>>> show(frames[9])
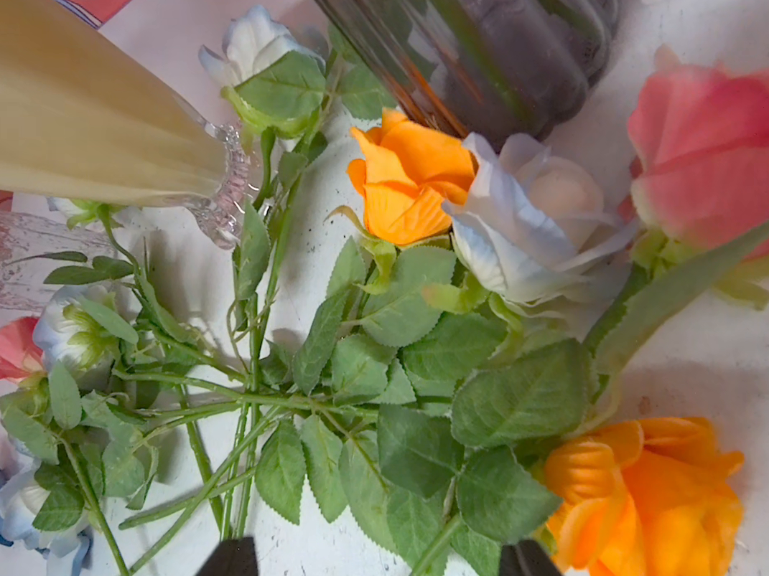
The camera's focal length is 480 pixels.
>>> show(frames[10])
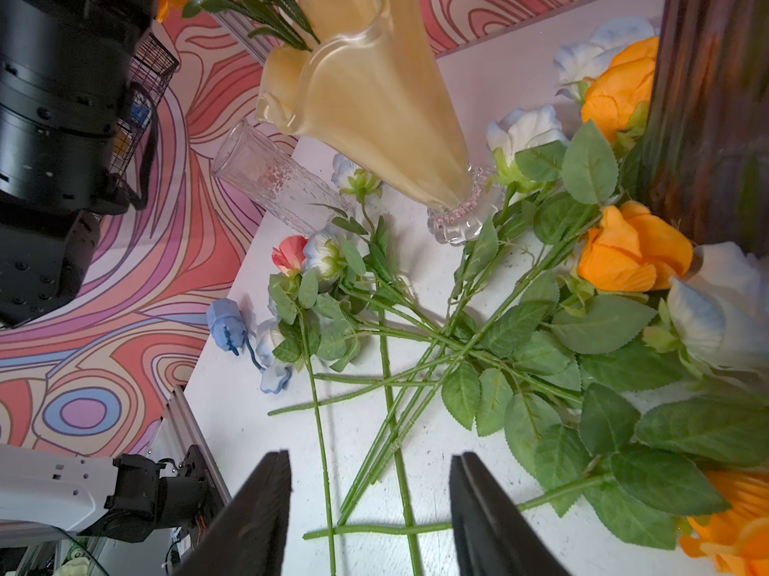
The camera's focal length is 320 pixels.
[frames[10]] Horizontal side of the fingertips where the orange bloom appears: right
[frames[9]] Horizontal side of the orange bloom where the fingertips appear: left
